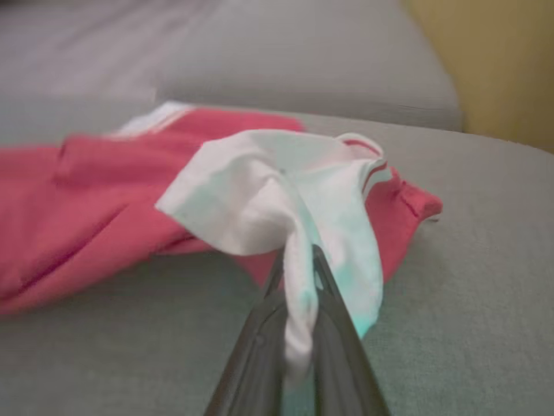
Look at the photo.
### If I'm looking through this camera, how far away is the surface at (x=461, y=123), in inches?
The range from the camera to the surface at (x=461, y=123) is 19.7 in.

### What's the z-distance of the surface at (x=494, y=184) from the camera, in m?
Looking through the camera, the surface at (x=494, y=184) is about 0.268 m away.

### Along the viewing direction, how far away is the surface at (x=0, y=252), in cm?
The distance between the lens and the surface at (x=0, y=252) is 14.6 cm.

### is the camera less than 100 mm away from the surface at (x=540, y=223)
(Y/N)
N

